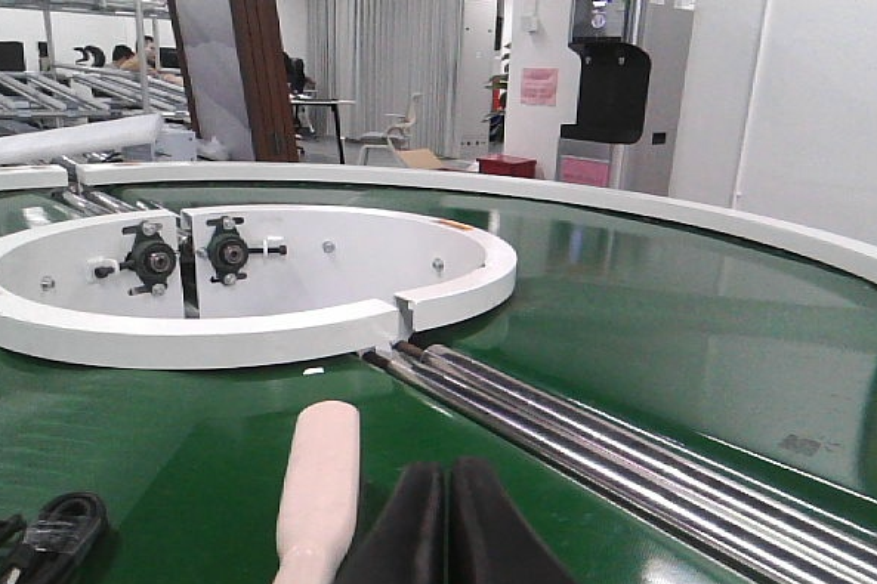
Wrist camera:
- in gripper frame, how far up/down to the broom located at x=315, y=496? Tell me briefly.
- Move the gripper 13.1 centimetres down.
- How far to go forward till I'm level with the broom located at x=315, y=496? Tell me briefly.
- Still 20.0 centimetres.
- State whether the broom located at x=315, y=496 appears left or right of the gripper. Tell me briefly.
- Left, judging by the image.
